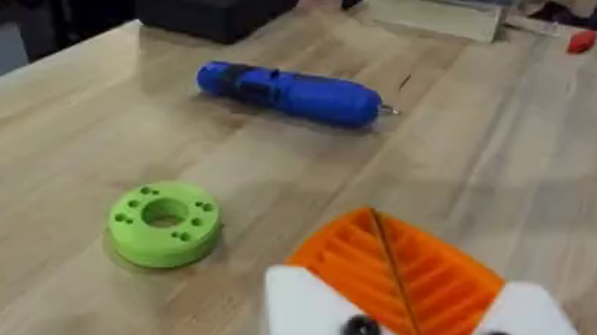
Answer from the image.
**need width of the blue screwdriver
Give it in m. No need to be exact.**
~0.04 m

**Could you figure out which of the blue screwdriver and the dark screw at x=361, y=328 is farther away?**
the blue screwdriver

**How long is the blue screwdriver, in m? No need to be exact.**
~0.23 m

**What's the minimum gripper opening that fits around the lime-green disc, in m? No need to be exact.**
~0.08 m

